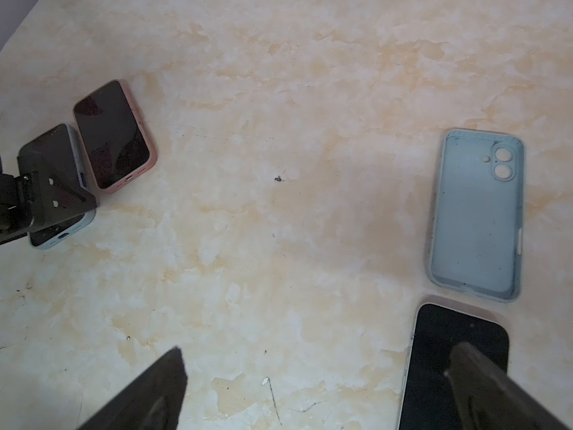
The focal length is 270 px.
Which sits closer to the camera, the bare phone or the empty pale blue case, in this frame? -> Going with the bare phone.
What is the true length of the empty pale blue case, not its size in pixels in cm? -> I'd say 15.3 cm.
